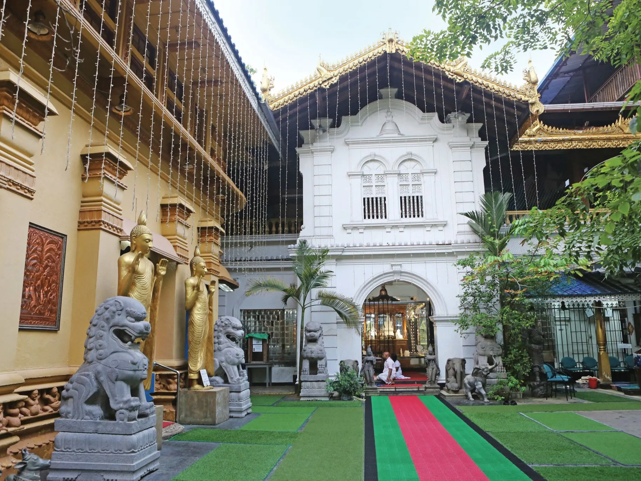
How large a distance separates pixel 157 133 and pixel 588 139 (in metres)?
10.3

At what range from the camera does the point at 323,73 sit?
11533mm

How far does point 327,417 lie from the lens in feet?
25.8

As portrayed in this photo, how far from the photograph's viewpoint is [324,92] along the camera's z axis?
12.1 metres

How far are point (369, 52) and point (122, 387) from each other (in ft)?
32.0

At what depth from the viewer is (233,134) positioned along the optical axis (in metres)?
10.6

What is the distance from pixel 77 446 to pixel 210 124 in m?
6.79

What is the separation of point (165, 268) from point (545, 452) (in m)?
5.15

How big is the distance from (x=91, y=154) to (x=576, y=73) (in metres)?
15.9

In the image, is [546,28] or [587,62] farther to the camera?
[587,62]

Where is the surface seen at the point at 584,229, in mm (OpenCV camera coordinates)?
(2928, -121, 5318)

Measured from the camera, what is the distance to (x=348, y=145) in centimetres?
1251

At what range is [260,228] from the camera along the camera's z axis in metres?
13.6

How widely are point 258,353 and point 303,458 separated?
8124 millimetres

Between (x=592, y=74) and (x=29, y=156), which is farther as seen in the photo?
(x=592, y=74)

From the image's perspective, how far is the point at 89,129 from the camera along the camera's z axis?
5817 millimetres

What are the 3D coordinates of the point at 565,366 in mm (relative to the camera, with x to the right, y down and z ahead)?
(6393, 3289, 12525)

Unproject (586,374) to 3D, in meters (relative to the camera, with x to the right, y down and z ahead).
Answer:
(7.13, 3.58, 12.84)

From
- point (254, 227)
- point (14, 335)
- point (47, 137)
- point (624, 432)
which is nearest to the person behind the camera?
point (14, 335)

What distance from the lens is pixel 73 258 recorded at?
5423mm

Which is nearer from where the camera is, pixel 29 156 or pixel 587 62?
pixel 29 156

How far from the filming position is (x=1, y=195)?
4.13m

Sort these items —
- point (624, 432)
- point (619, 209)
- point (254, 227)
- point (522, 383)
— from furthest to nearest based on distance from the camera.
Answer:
point (254, 227), point (522, 383), point (624, 432), point (619, 209)
